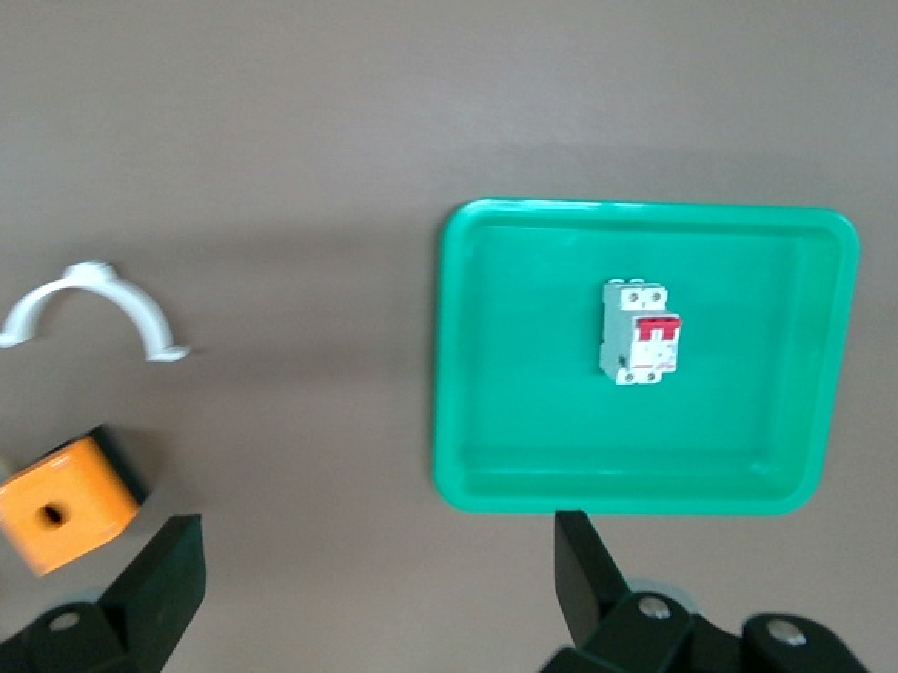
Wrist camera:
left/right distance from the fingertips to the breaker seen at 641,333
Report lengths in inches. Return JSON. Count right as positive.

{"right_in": 7.0}

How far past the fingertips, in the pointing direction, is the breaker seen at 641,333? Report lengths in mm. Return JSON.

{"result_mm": 273}

